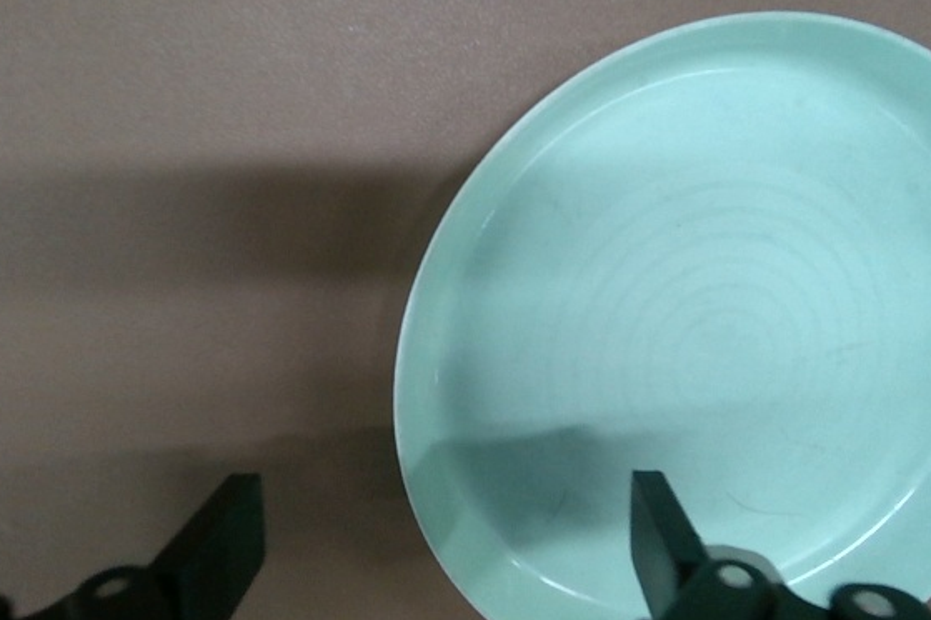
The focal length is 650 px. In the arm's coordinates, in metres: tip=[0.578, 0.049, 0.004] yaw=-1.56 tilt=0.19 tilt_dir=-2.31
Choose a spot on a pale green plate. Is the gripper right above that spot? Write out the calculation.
Pale green plate: pixel (723, 270)
Going straight down, the gripper lands at: (443, 471)
Offset right in the picture ≈ 0.078 m
Offset up in the picture ≈ 0.050 m
Picture right, in the arm's axes = (cos(yaw), sin(yaw)) = (cos(-1.56), sin(-1.56)) = (0.011, -1.000)
Picture up, in the arm's axes = (-sin(yaw), cos(yaw)) = (1.000, 0.011)
Move = offset right × picture right + offset up × picture up = 0.078 × (0.011, -1.000) + 0.050 × (1.000, 0.011) = (0.051, -0.077) m
New position = tip + move = (0.578, 0.049) + (0.051, -0.077) = (0.629, -0.028) m
Distance to move = √(0.051² + (-0.077)²) = 0.092 m
Lined up (within 0.02 m)? 0.092 ≥ 0.02, so no
